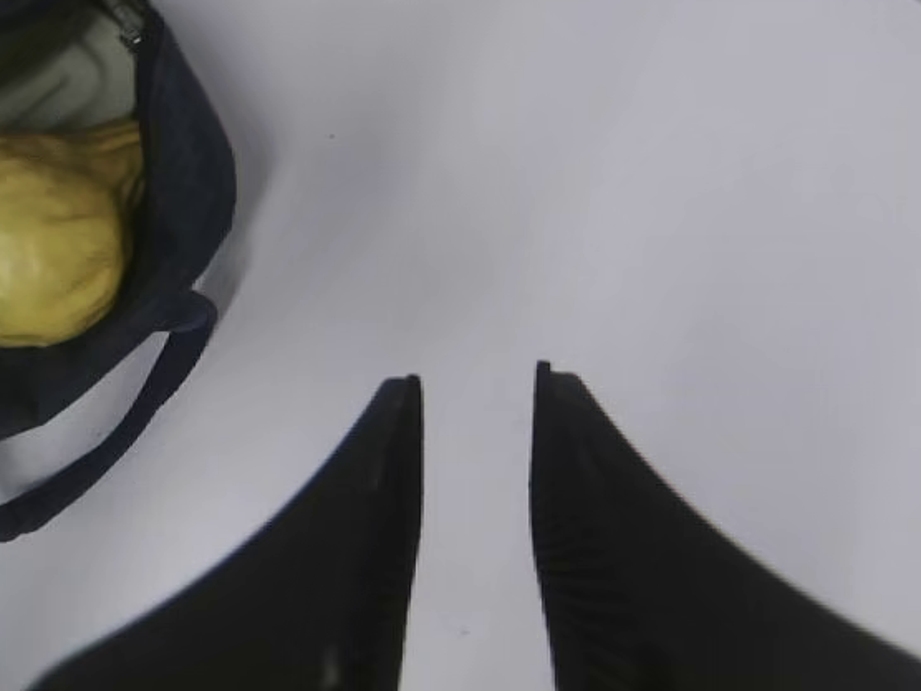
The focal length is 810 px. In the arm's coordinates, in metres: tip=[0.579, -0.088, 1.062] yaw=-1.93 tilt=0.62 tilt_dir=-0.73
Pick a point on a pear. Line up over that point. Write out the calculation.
Pear: at (28, 236)
Spot straight below the gripper: (323, 402)
Offset right in the image ≈ -0.098 m
Offset up in the image ≈ 0.053 m
Image right, in the arm's axes = (cos(yaw), sin(yaw)) = (cos(-1.93), sin(-1.93)) = (-0.352, -0.936)
Image up, in the arm's axes = (-sin(yaw), cos(yaw)) = (0.936, -0.352)
Move = offset right * image right + offset up * image up = -0.098 * (-0.352, -0.936) + 0.053 * (0.936, -0.352) = (0.084, 0.073) m
Target = tip + move = (0.579, -0.088) + (0.084, 0.073) = (0.663, -0.015) m
Distance to move = sqrt(0.084^2 + 0.073^2) = 0.111 m
Lined up already (within 0.02 m)? 0.111 >= 0.02, so no
